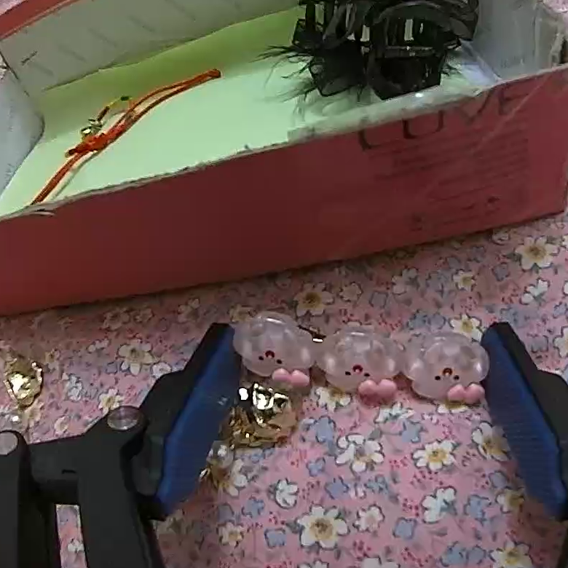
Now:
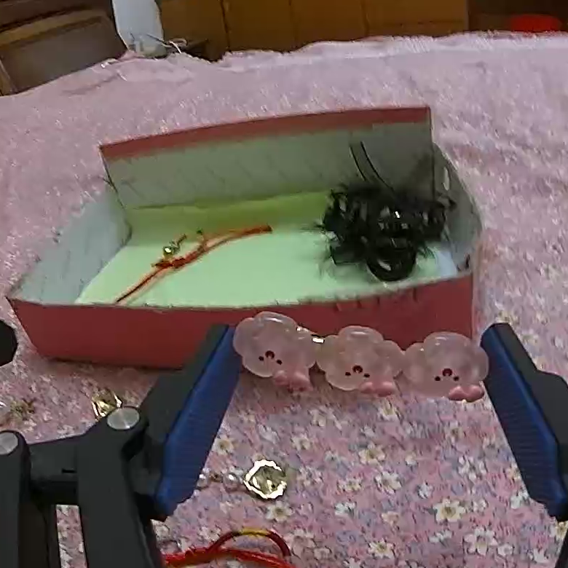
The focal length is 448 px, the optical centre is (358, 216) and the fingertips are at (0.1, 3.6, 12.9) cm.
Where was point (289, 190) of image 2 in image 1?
[241, 18]
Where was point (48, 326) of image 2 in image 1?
out of view
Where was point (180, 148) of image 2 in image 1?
out of view
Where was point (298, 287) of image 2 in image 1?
[271, 131]
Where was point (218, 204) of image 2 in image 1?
[147, 57]
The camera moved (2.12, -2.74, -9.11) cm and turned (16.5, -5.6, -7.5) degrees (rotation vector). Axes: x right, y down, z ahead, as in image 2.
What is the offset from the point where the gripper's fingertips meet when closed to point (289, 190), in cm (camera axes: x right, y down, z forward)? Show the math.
In image 1: (241, 18)
Lens distortion: too large to triangulate
Depth by eye ≈ 35.0 cm
Right of the camera = (x − centre x) × depth / focal length = (289 − 358) × 35.0 / 448 = -5.4 cm
Down from the camera = (y − centre y) × depth / focal length = (190 − 216) × 35.0 / 448 = -2.0 cm
From the fingertips = (right, down, depth) − fingertips = (-5.4, -2.0, 35.0) − (0.1, 3.6, 12.9) = (-5.5, -5.6, 22.1) cm
Is that point where the fingertips would close? no
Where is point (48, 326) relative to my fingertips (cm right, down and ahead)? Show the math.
In image 1: out of view, so can't triangulate
Depth by eye ≈ 21.4 cm
Right of the camera ≈ -18.5 cm
Down from the camera ≈ 6.6 cm
From the fingertips = (right, down, depth) − fingertips = (-18.5, 6.6, 21.4) − (0.1, 3.6, 12.9) = (-18.6, 3.0, 8.5) cm
Is that point where the fingertips would close? no
